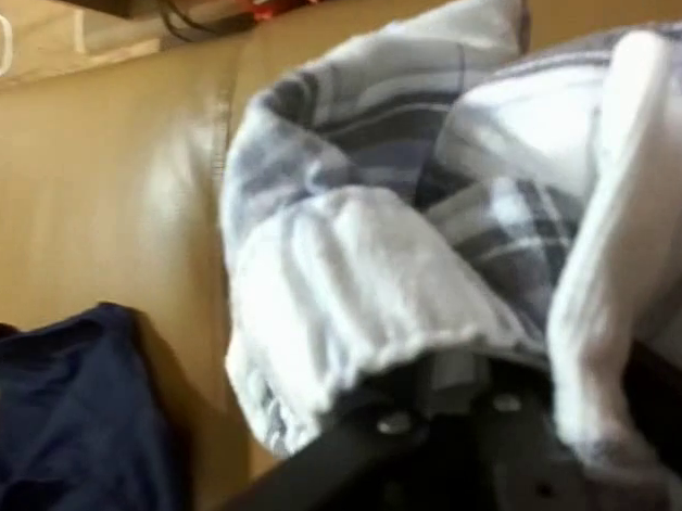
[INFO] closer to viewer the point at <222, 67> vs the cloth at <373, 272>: the cloth at <373, 272>
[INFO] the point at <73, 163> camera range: 60.0 cm
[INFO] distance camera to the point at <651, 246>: 12.9 cm
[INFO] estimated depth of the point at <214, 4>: 106.1 cm
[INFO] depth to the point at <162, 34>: 118.3 cm
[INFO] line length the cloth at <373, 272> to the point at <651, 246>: 4.7 cm
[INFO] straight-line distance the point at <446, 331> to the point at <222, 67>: 41.0 cm
